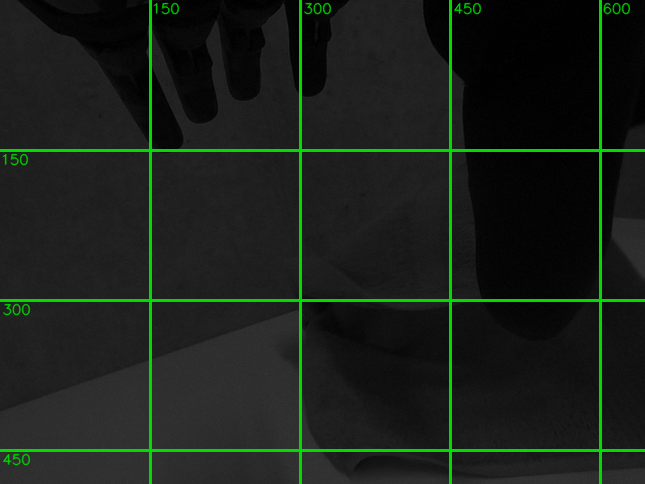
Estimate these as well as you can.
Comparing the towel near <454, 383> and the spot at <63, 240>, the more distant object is the spot at <63, 240>.
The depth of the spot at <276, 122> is 0.651 m.
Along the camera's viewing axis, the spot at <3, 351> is 0.559 m out.
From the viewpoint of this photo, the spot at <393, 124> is 0.726 m away.
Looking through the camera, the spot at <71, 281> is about 0.577 m away.
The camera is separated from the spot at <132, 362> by 0.620 m.
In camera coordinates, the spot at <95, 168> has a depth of 0.568 m.
